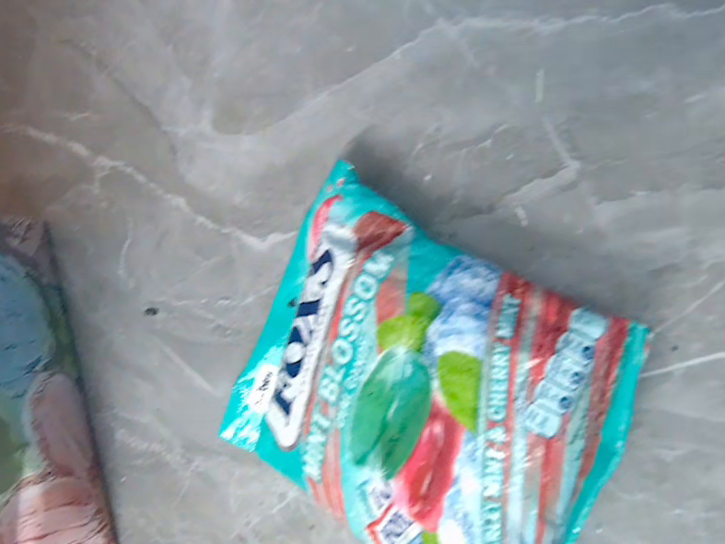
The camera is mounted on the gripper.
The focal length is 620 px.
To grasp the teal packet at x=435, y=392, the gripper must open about 0.115 m.
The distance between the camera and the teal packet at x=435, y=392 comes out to 0.217 m.
